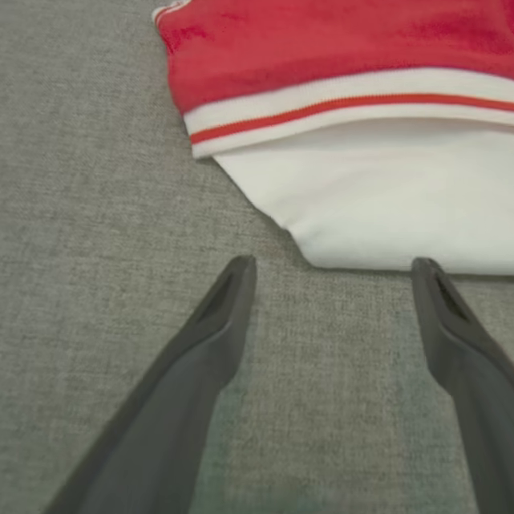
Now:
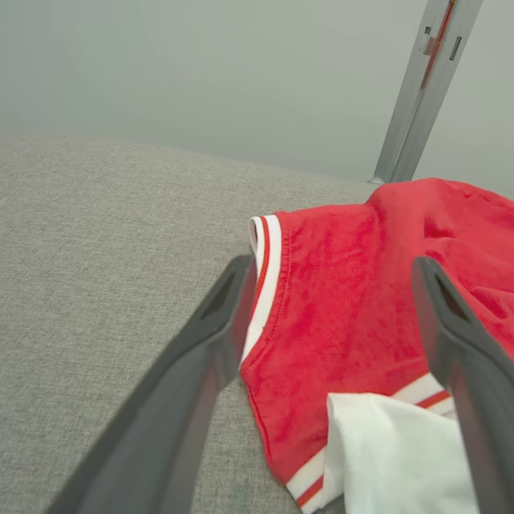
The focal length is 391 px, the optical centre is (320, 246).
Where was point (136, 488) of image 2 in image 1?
on the gripper
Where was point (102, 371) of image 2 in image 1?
[57, 180]
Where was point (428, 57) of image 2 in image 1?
out of view
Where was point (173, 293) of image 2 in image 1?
[162, 73]
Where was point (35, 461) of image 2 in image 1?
out of view
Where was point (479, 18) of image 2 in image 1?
out of view
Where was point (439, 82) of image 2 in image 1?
out of view
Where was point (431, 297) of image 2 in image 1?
on the gripper
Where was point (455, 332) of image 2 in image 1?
on the gripper
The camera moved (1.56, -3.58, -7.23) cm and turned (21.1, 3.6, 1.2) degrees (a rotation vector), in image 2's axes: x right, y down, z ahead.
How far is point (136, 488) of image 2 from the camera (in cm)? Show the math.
Match in image 1: it moves with the camera, so can't triangulate
Depth ≈ 5.6 cm
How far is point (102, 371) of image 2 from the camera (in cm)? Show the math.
Match in image 1: (57, 180)
Lens distortion: small
With the camera's turn undone = (57, 180) rotated by (-21.1, -3.6, -1.2) degrees = (17, 332)
Shift in x = 17 - 102 = -85 px
Pixels from centre = 17 - 320 = -303 px
Depth = (focal length * move right - pixels from centre * move ahead) / shift = (391 * 1.56 - (-303) * (-7.23)) / (-85) = (609.96 - 2190.69) / (-85) = -1580.73 / (-85) = 18.6 cm
